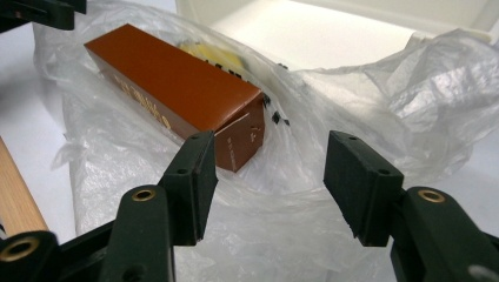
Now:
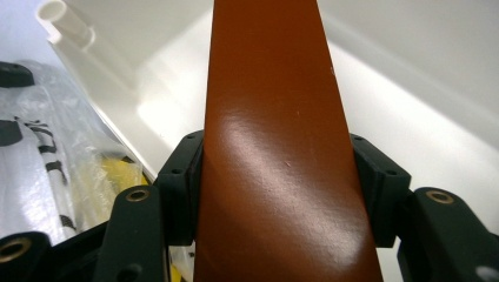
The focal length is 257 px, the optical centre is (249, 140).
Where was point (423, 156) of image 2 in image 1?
[404, 45]
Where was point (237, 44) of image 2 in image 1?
out of view
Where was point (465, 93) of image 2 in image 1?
[422, 14]
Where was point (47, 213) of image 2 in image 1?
hidden
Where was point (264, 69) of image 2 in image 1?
out of view
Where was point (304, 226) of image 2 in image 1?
out of view
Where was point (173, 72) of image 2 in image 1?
[228, 29]
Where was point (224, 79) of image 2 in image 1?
out of view
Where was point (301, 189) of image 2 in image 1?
out of view
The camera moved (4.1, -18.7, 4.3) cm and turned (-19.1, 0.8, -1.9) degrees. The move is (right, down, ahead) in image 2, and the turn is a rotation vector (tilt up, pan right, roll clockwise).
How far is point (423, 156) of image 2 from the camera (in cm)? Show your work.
Match in image 1: (404, 45)
Lens distortion: small
Without the rotation = (404, 45) rotated by (19.1, -0.8, 1.9) degrees = (436, -62)
Shift in y = -62 − 156 = -218 px
Pixels from centre = -62 − 140 = -202 px
Depth = (focal length × move down − pixels from centre × move ahead) / shift = (257 × (-18.7) − (-202) × 4.3) / (-218) = (-4805.9 − (-868.6)) / (-218) = -3937.3 / (-218) = 18.1 cm
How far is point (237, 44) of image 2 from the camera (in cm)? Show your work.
Match in image 1: out of view, so can't triangulate
Depth ≈ 10.4 cm
